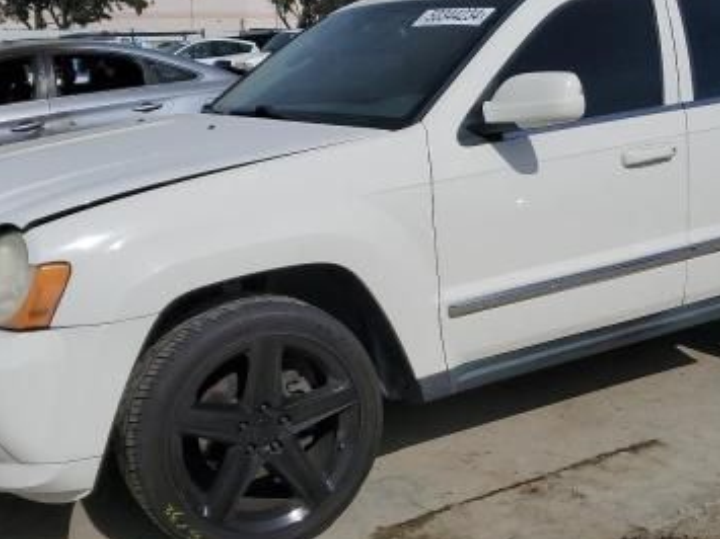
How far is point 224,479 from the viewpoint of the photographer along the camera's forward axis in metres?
3.17

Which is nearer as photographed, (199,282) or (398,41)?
(199,282)

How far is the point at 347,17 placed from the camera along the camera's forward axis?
182 inches

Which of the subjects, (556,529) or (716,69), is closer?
(556,529)

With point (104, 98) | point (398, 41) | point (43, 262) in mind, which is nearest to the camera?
point (43, 262)

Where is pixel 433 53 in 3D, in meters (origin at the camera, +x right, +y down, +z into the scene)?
(0.26, -0.77, 3.80)

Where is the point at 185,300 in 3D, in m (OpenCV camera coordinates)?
(-0.51, 0.09, 3.16)

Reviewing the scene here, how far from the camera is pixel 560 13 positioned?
3.86 metres

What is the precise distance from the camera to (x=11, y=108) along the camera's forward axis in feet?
28.1

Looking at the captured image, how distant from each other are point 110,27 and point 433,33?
69.1 metres

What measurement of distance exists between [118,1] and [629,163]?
65551mm

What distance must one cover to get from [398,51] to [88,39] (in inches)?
241

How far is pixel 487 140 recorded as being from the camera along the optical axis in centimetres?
355

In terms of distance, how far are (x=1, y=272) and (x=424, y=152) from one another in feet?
4.37

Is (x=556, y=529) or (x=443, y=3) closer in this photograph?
(x=556, y=529)

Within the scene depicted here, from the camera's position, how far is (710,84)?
4126mm

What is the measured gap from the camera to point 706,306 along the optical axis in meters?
4.21

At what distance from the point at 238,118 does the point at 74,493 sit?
1.62 metres

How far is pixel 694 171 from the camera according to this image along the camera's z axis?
4.02m

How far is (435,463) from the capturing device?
3945 mm

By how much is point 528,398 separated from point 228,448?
177 cm

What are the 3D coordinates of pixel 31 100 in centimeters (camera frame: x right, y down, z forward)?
(-262, -136, 868)

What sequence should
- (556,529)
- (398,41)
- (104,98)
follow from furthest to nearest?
(104,98)
(398,41)
(556,529)
